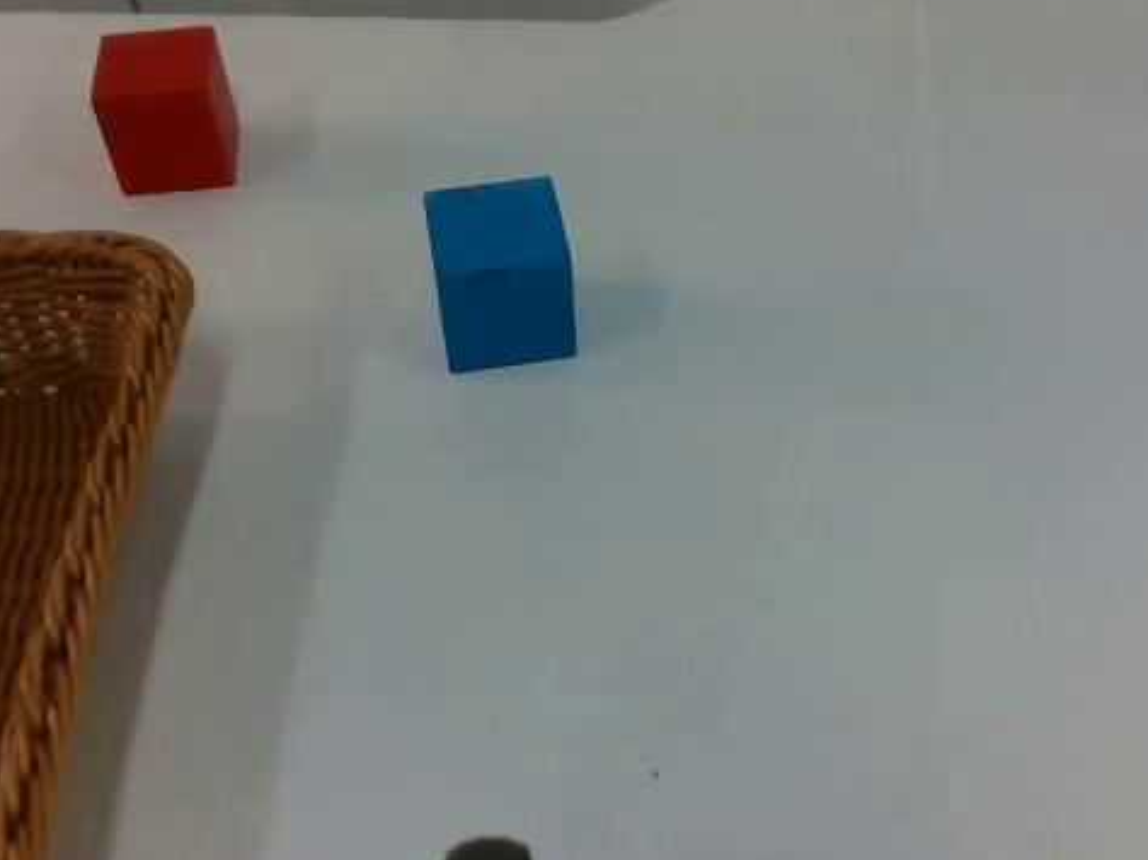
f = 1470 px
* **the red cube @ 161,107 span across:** 5.8 centimeters
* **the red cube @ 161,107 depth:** 61.3 centimeters
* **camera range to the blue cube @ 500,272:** 52.5 centimeters
